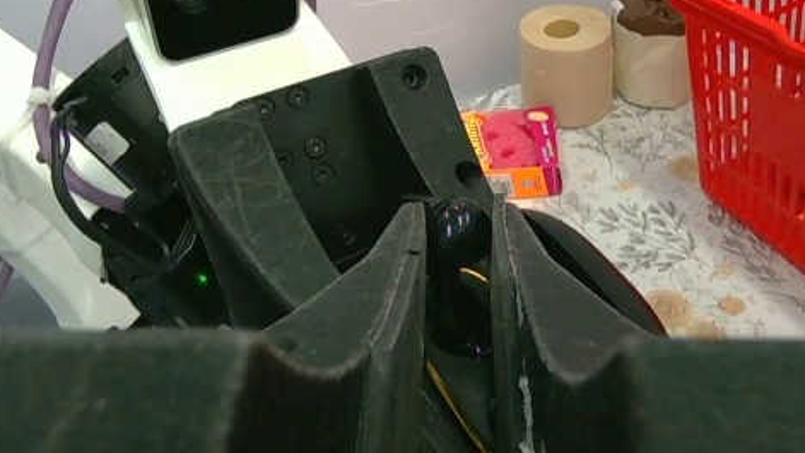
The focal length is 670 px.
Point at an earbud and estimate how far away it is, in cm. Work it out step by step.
Location: (460, 228)
Edge pixels: (459, 199), (459, 354)
Size in the image = 354 - 199 = 155 px
Real size ≈ 3.2 cm
Depth = focal length · real size / size in the image = 670 · 3.2 / 155 = 13.8 cm
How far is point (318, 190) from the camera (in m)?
0.19
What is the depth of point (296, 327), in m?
0.08
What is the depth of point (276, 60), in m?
0.20
